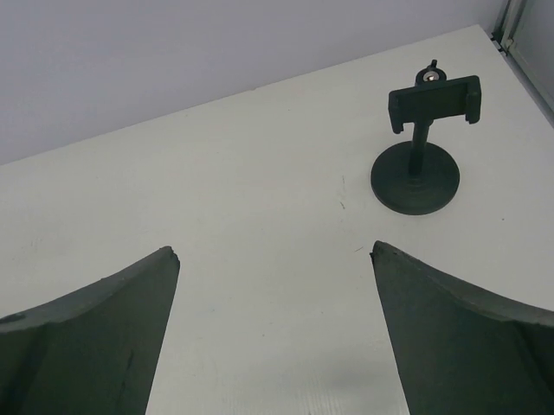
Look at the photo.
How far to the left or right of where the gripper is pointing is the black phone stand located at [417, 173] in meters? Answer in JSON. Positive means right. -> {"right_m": 0.183}
